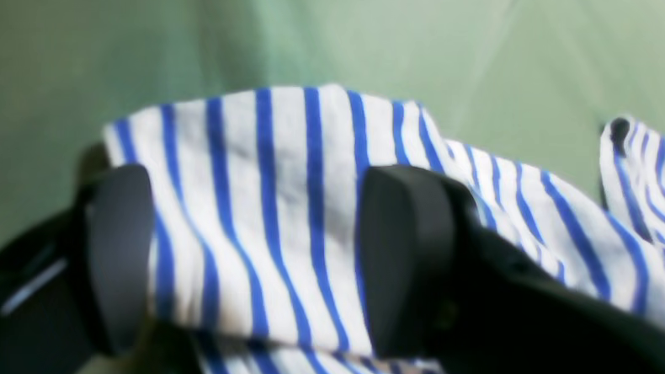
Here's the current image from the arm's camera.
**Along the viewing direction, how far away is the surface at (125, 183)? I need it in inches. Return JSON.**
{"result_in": 3.7}

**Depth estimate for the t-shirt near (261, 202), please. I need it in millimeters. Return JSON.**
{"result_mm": 189}

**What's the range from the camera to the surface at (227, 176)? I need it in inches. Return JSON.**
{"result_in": 7.3}

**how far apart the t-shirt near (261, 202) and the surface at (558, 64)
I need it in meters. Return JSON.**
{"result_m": 0.253}

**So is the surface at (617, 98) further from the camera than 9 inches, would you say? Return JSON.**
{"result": true}

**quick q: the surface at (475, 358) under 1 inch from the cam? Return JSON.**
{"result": false}

